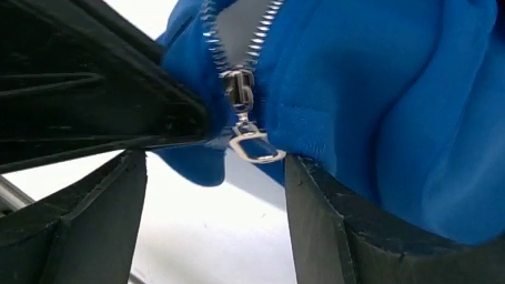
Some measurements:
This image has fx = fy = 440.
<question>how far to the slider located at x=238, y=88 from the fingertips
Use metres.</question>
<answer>0.025</answer>
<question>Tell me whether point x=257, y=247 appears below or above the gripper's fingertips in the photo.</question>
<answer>below</answer>
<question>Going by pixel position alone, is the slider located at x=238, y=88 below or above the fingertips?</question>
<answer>above</answer>
